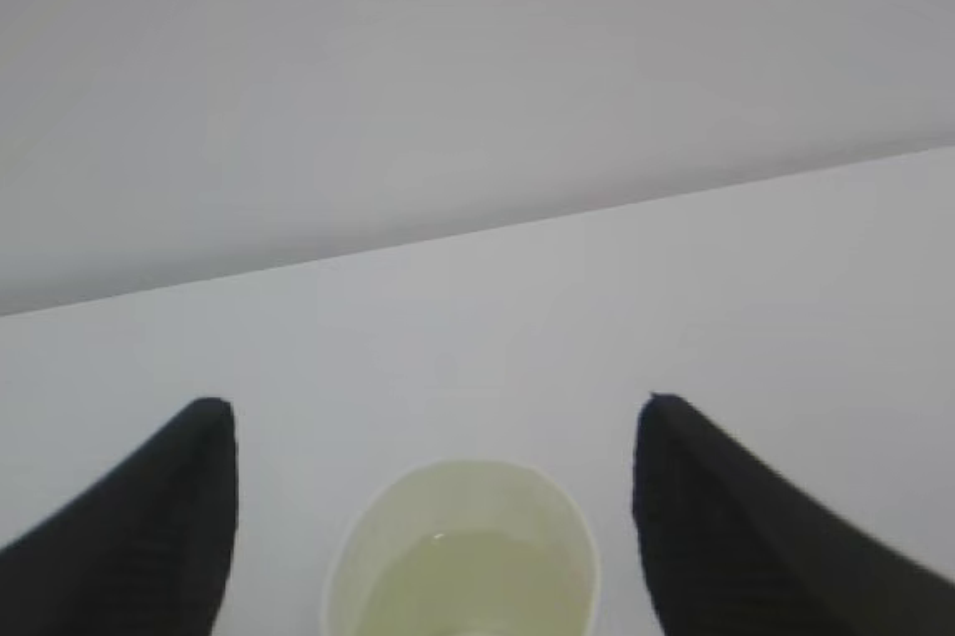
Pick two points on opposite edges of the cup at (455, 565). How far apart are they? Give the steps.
Real size ≈ 6.6 cm
Edge pixels: (333, 565), (596, 565)
Apparent size = 596 - 333 = 263 px
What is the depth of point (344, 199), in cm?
49.5
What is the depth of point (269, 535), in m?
0.32
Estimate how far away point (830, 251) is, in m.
0.46
